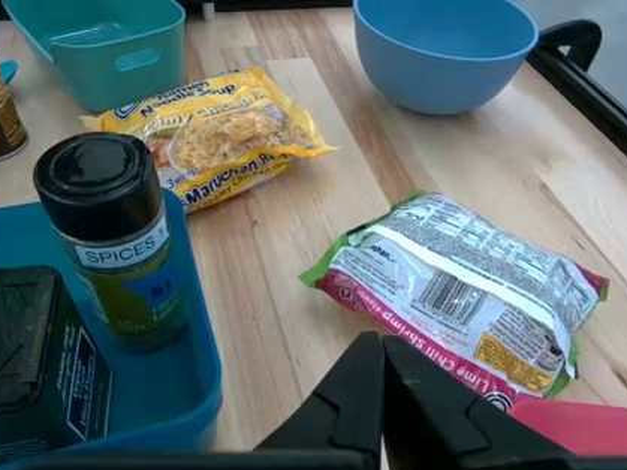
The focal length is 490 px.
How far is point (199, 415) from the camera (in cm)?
17.3
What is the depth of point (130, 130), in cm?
32.3
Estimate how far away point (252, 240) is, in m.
0.314
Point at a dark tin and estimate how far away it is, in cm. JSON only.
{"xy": [23, 395], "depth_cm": 15.2}
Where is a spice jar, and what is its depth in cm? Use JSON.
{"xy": [95, 172], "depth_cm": 18.5}
